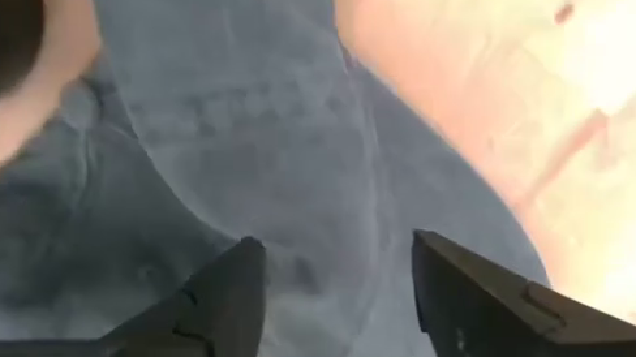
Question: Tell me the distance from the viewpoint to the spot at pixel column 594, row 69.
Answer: 14.3 centimetres

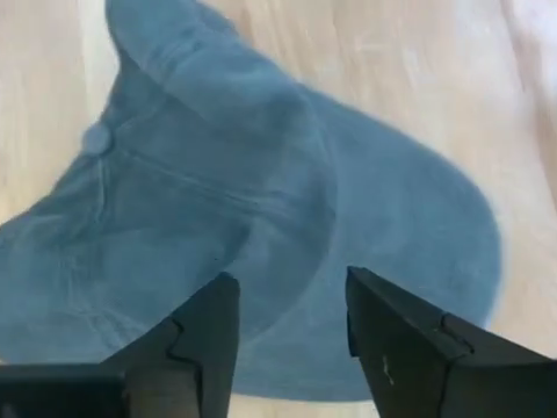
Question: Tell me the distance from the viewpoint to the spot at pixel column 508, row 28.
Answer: 21.5 centimetres

